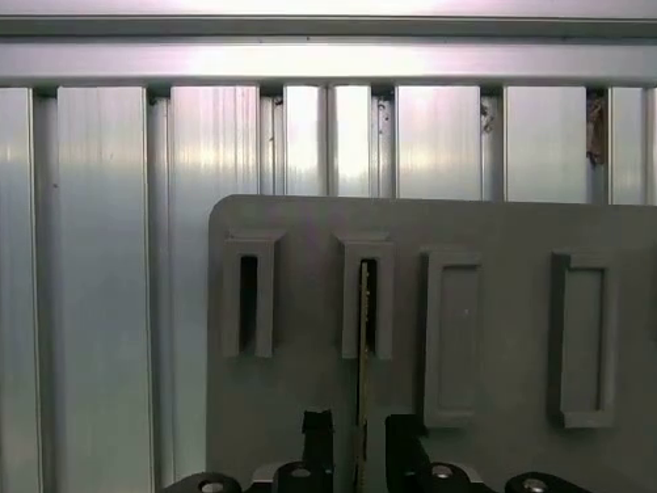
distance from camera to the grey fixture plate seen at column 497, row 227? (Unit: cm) 18.1 cm
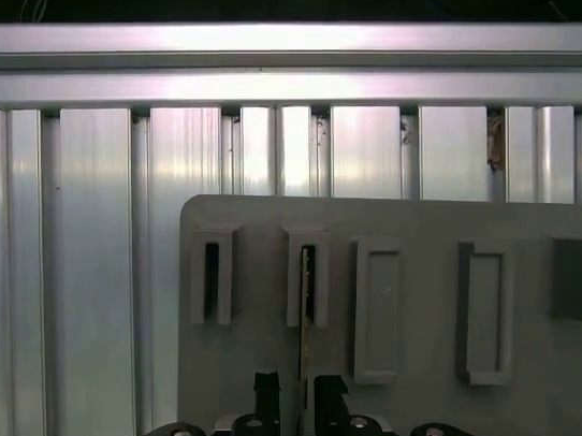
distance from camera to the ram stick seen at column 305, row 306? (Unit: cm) 15.9 cm
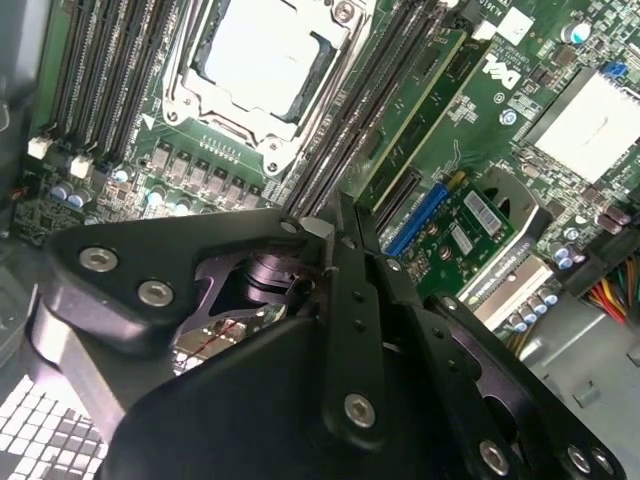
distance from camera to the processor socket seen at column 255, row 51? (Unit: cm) 17.8 cm
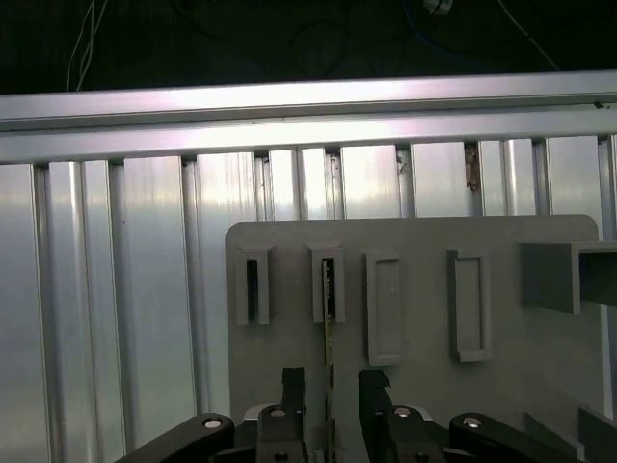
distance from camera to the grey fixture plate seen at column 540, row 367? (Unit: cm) 20.9 cm
